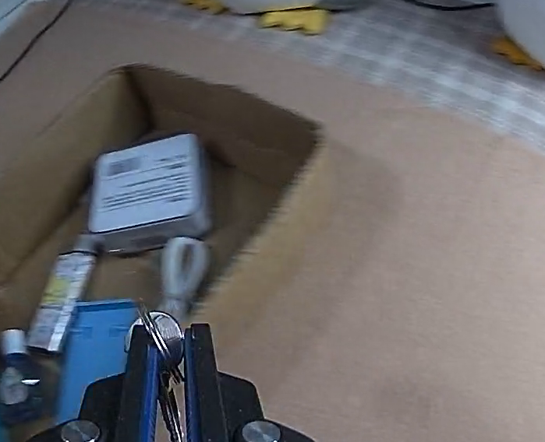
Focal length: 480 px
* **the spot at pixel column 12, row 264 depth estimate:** 29 centimeters
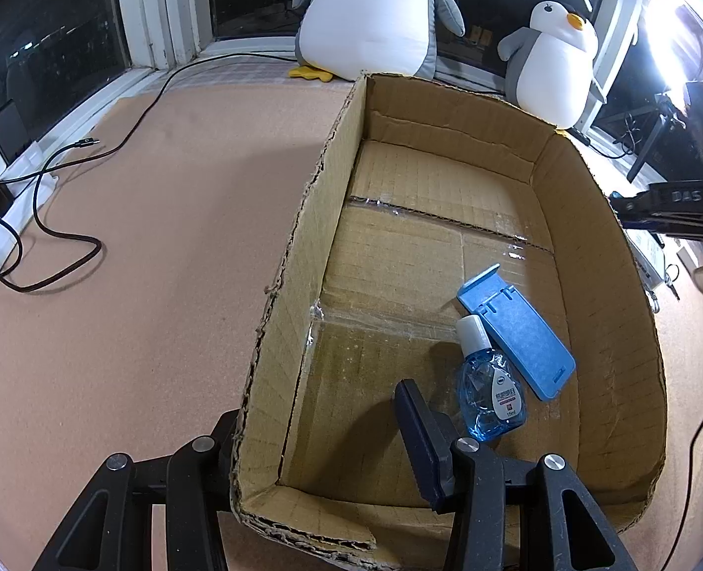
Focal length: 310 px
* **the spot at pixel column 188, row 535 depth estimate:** 4 centimeters
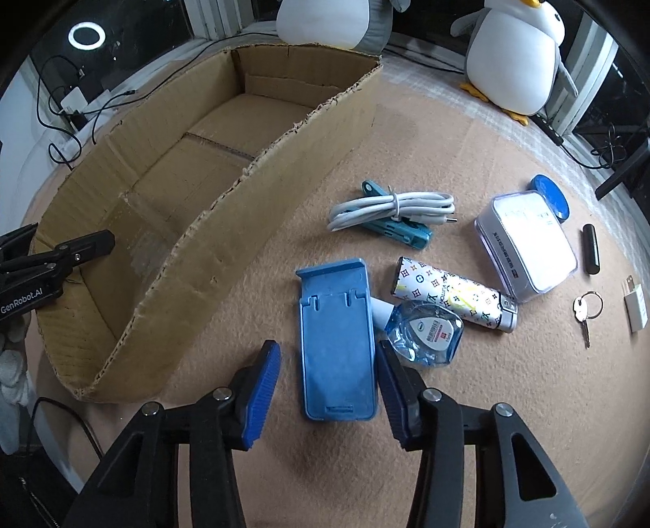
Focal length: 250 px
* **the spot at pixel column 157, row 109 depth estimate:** 14 centimeters
